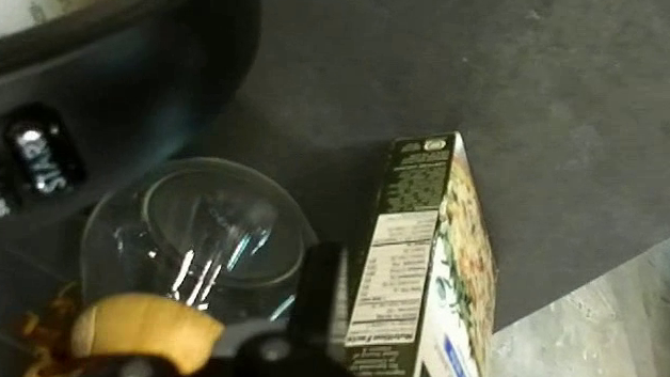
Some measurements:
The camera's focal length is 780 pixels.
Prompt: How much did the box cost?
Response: The photo doesn't show a price, so I can't tell how much the box cost.

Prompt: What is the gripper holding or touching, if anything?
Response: Can't tell; its contact isn't clearly visible.

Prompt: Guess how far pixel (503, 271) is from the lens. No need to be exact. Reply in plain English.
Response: Pixel (503, 271) appears at a camera distance of 45cm.

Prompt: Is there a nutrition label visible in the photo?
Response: Yes, a nutrition label is visible on the side of the box.

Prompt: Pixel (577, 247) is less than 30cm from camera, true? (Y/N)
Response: N

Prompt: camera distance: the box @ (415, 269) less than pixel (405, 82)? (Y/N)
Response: Y

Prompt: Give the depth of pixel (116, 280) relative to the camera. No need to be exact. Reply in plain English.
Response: Pixel (116, 280) sits 45cm from the camera.

